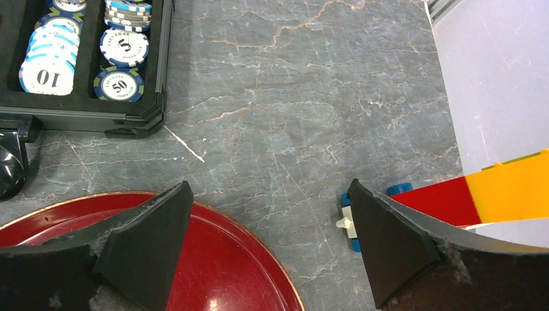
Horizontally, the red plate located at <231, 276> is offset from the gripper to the left.
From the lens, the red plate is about two hundred fifty-three millimetres away.
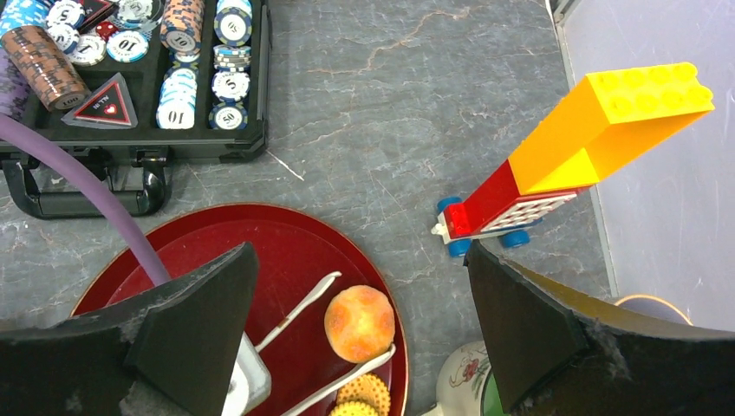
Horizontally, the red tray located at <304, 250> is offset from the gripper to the left.
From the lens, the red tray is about three hundred eighty-five millimetres away.
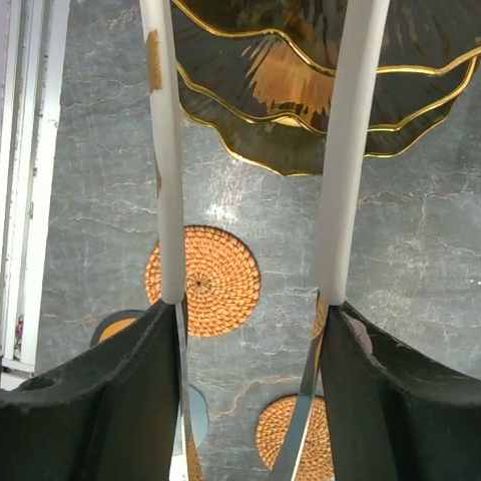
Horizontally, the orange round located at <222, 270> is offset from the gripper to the left.
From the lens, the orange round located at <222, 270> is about three hundred ninety-four millimetres away.
